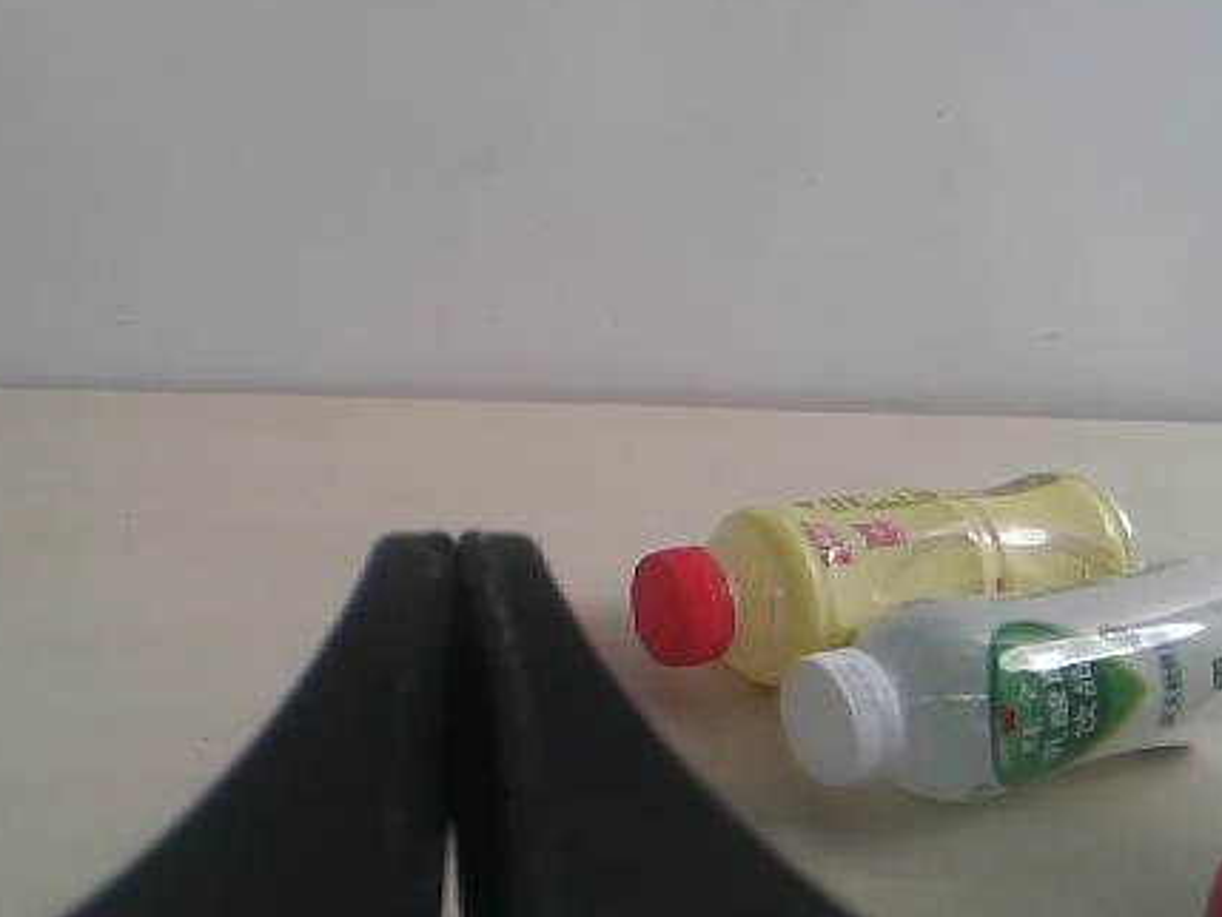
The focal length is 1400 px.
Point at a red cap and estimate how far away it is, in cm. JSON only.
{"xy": [682, 605], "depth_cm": 49.1}
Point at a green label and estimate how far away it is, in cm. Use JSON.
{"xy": [1063, 699], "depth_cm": 44.6}
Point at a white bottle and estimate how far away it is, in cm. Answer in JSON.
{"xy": [961, 699], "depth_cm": 43.6}
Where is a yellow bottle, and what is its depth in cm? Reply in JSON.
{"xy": [784, 585], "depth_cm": 48.9}
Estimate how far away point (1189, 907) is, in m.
0.43
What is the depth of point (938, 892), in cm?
42.7
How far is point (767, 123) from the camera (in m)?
0.71
